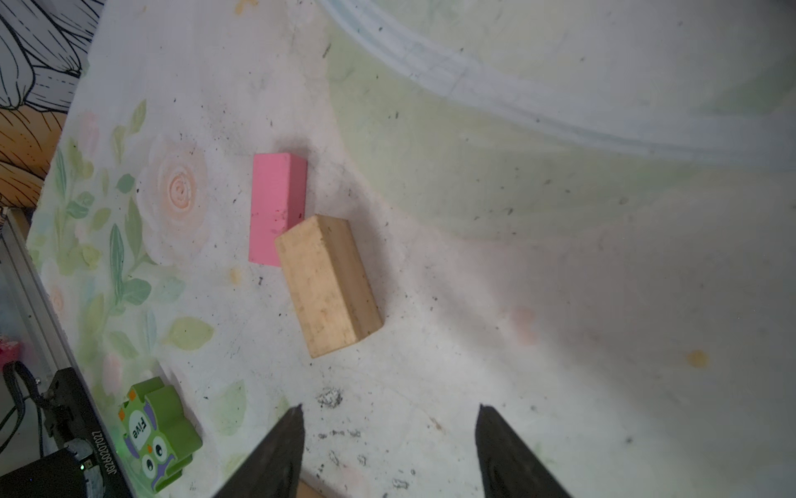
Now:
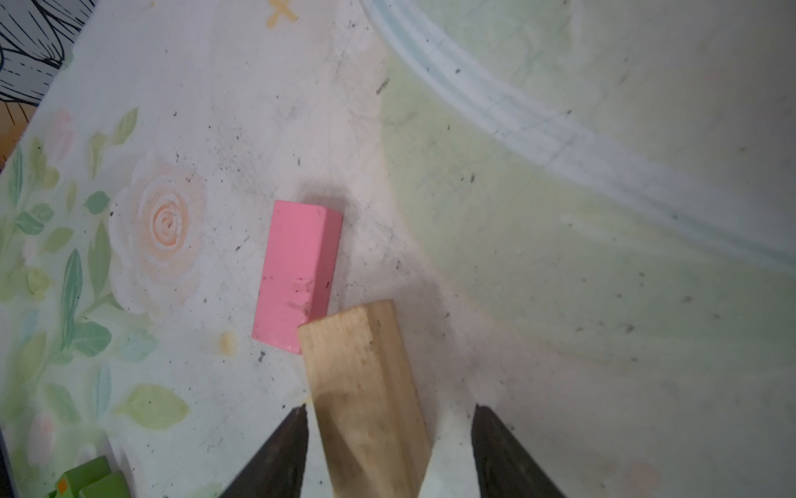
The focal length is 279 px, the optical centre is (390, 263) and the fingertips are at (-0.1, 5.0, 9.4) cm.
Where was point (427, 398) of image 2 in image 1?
[377, 288]
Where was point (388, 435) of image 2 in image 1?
[337, 299]
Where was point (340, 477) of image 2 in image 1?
[310, 335]
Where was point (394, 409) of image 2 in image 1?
[340, 282]
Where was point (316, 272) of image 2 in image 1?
[288, 203]
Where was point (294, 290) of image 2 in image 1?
[274, 220]
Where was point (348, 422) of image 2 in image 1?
[312, 297]
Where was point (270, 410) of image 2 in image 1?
[271, 319]
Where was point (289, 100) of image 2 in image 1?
[259, 74]
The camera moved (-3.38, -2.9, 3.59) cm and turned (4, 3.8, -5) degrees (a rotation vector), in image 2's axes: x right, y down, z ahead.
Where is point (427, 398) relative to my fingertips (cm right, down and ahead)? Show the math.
Match in image 1: (377, 288)
Lens distortion: small, but non-square pixels can throw off triangulation
Estimated depth ≈ 11.5 cm
Right of the camera ≈ 1.5 cm
Down from the camera ≈ 5.2 cm
Offset = (right, down, depth) - fingertips = (1.5, 5.2, 11.5) - (-0.1, 5.0, 9.4) = (1.6, 0.2, 2.1) cm
Would closing now pinch that exact spot? no
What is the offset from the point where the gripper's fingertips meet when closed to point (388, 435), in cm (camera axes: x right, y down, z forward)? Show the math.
Match in image 1: (337, 299)
Lens distortion: small
With the camera's turn undone = (337, 299) rotated by (-4, -3.8, 5) degrees = (313, 314)
Disparity in y = 314 - 435 = -121 px
Pixels from centre = 314 - 263 = 51 px
Depth = (focal length · move down - pixels from centre · move ahead) / disparity = (279 · (-2.9) - 51 · 3.59) / (-121) = (-809.1 - 183.09) / (-121) = -992.19 / (-121) = 8.2 cm
Right of the camera ≈ 0.0 cm
Down from the camera ≈ 4.7 cm
Offset = (right, down, depth) - fingertips = (0.0, 4.7, 8.2) - (-0.1, 5.0, 9.4) = (0.1, -0.3, -1.2) cm
Would closing now pinch that exact spot? yes
